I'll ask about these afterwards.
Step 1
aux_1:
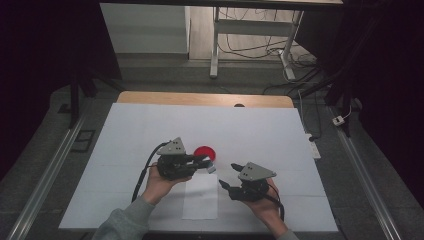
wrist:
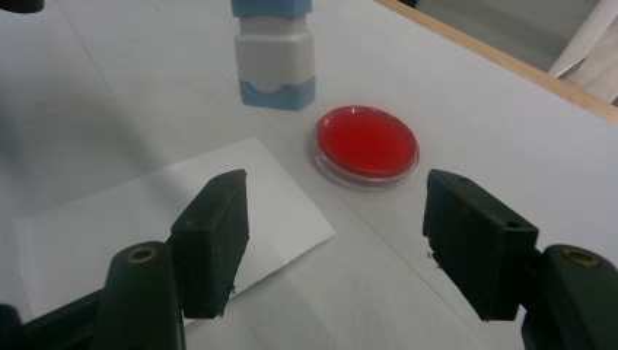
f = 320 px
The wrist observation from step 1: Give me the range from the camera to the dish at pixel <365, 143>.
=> about 231 mm
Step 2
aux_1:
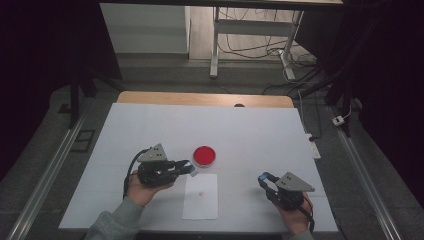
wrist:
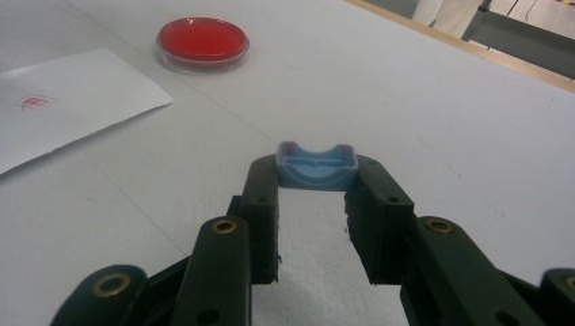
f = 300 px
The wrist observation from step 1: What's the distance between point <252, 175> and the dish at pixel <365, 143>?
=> about 84 mm
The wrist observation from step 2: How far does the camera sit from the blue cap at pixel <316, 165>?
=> about 82 mm
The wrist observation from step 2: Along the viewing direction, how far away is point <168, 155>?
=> about 181 mm
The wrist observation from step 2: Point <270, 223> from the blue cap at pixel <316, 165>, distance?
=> about 24 mm
